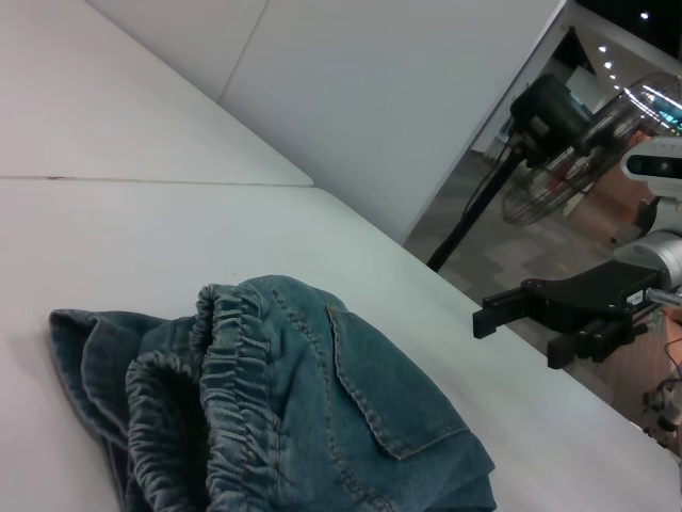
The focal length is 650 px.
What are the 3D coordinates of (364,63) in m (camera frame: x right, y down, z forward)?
(0.047, -0.293, 0.969)

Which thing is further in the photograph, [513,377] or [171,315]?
[513,377]

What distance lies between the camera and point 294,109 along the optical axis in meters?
1.030

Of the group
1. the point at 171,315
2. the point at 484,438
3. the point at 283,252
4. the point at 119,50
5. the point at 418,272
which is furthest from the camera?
the point at 119,50

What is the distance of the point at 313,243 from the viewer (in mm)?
745

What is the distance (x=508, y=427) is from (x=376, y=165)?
1.587 feet

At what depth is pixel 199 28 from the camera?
108.9 cm

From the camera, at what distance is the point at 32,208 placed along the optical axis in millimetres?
489

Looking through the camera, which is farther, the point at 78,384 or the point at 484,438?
the point at 484,438

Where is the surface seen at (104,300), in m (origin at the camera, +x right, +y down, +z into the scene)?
(-0.154, 0.027, 0.440)

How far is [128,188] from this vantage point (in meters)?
0.609

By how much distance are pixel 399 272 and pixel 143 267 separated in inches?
15.51

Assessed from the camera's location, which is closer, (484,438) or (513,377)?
(484,438)

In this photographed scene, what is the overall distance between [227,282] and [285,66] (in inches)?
22.67

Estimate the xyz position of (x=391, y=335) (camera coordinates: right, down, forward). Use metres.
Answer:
(0.057, 0.074, 0.641)

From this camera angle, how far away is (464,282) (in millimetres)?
3364

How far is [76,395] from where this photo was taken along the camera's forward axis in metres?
0.340

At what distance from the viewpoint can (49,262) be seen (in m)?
0.443

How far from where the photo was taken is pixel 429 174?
946mm

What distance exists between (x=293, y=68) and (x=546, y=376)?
1.945 ft

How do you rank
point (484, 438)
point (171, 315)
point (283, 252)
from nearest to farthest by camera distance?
point (171, 315), point (484, 438), point (283, 252)

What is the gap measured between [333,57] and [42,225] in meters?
0.623

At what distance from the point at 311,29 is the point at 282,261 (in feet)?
1.635
